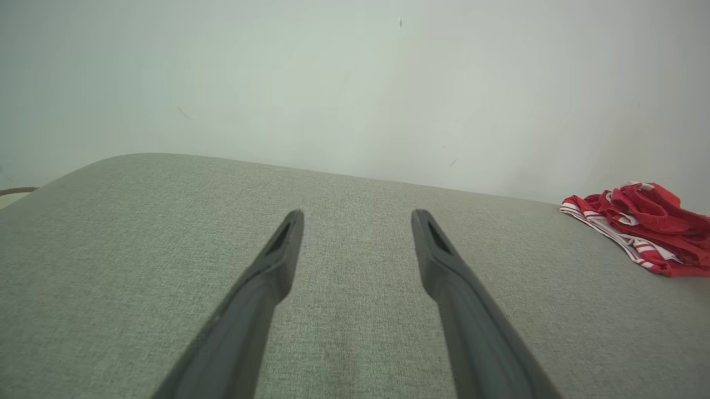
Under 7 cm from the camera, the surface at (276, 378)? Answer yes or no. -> No.
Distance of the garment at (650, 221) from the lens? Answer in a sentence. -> The garment at (650, 221) sits about 32.4 cm away.
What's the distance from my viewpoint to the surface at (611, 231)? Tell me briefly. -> Close to 36.4 cm.
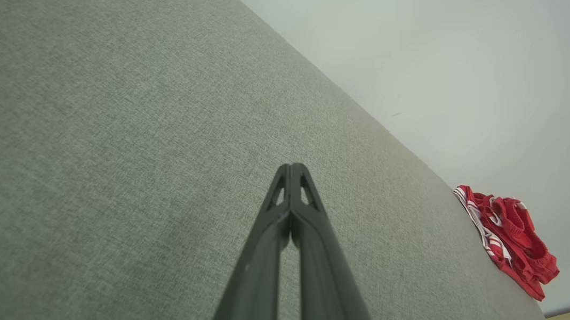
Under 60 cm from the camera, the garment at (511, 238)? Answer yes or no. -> Yes.
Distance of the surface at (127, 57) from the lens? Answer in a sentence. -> The surface at (127, 57) sits about 16.9 cm away.
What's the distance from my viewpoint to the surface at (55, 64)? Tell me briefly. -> Close to 13.9 cm.
